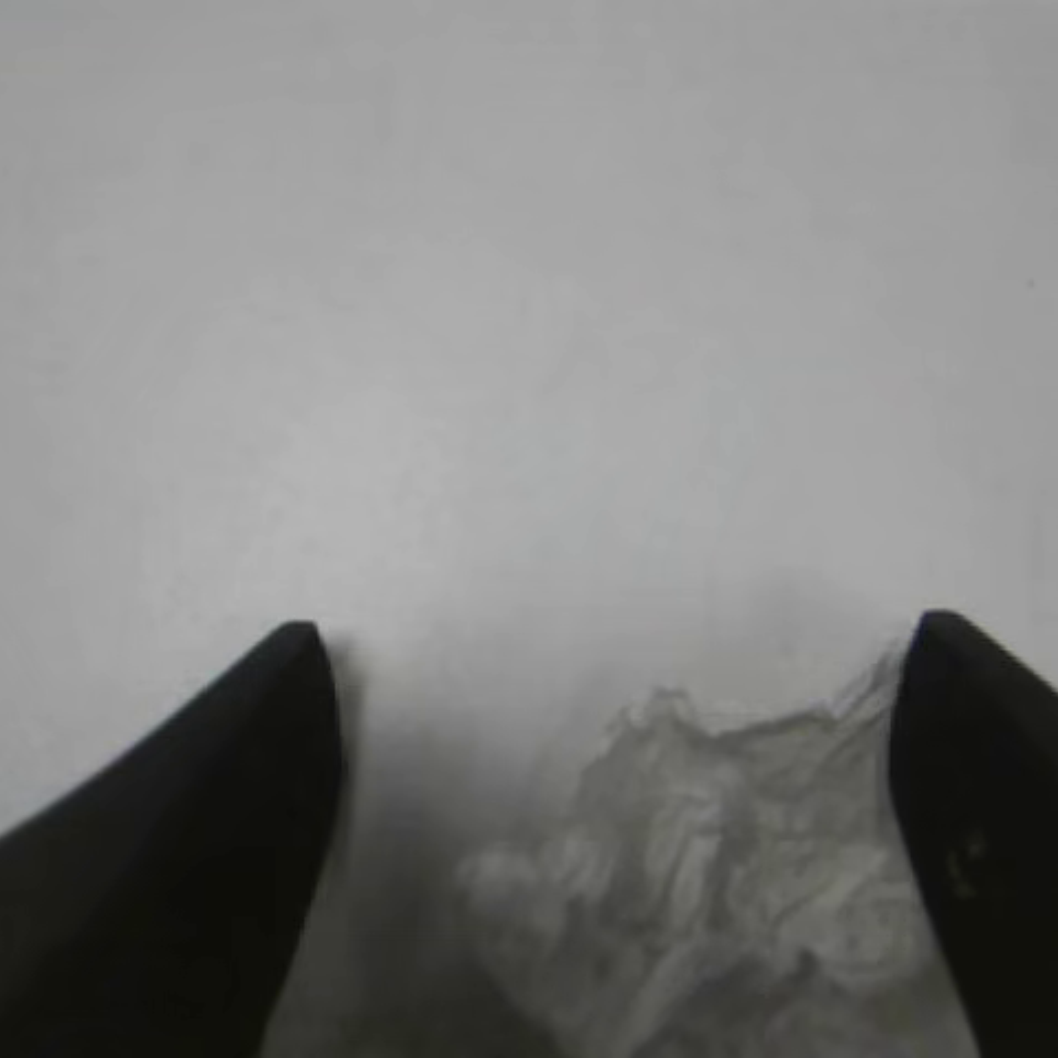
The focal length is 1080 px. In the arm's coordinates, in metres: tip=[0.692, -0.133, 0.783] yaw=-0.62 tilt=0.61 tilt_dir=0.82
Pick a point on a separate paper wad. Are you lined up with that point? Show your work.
Separate paper wad: pixel (717, 871)
Spot straight below the gripper: (622, 715)
Offset right in the image ≈ 0.009 m
Offset up in the image ≈ -0.016 m
Image right, in the arm's axes = (cos(yaw), sin(yaw)) = (cos(-0.62), sin(-0.62)) = (0.814, -0.581)
Image up, in the arm's axes = (-sin(yaw), cos(yaw)) = (0.581, 0.814)
Move = offset right · image right + offset up · image up = 0.009 · (0.814, -0.581) + (-0.016) · (0.581, 0.814) = (-0.002, -0.018) m
Goal = tip + move = (0.692, -0.133) + (-0.002, -0.018) = (0.690, -0.151) m
Length of the move = √((-0.002)² + (-0.018)²) = 0.018 m
Lined up (within 0.02 m)? 0.018 < 0.02, so yes
